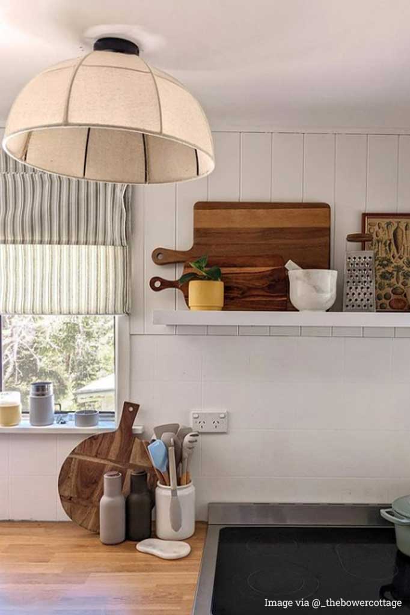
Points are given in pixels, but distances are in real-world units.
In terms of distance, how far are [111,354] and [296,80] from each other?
43.6 inches

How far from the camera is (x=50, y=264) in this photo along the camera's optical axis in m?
1.86

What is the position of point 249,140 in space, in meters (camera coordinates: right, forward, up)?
(0.15, 1.90, 0.58)

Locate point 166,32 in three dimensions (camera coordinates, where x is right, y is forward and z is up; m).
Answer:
(-0.08, 1.18, 0.59)

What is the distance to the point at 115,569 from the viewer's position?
1557mm

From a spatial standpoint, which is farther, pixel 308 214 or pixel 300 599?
pixel 308 214

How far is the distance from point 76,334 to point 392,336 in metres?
1.12

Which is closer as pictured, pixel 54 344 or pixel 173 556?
pixel 173 556

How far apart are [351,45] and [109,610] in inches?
57.3

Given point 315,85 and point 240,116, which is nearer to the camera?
point 315,85

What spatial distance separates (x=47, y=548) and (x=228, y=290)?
993 millimetres

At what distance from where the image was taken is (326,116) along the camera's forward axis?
5.85 ft

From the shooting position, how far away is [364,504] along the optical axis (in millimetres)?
1888

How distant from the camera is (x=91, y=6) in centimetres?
107

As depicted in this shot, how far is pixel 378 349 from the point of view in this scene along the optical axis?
1900 millimetres

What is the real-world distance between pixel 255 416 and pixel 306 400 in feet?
0.61

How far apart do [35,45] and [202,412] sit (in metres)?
1.22

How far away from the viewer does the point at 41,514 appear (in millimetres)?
1915

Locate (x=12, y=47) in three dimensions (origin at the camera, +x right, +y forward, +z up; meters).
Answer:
(-0.45, 1.28, 0.61)

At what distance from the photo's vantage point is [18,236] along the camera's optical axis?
6.11 ft

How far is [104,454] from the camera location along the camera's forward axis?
1854 millimetres
